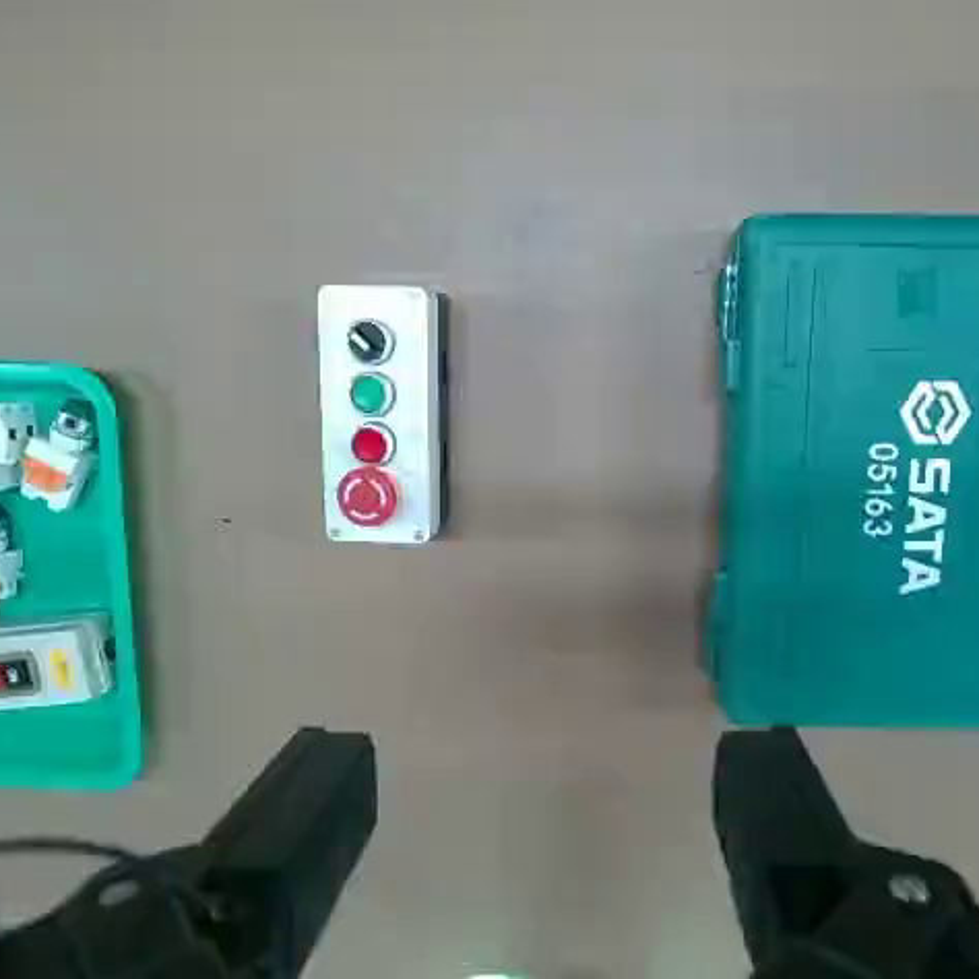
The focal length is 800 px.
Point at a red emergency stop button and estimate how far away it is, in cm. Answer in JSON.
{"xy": [368, 492], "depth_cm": 51.7}
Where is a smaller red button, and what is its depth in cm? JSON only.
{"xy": [372, 443], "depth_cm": 52.0}
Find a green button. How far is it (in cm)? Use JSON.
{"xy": [372, 391], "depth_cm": 51.5}
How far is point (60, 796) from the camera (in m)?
0.661
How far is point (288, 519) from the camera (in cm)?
61.1
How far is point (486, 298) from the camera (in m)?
0.575
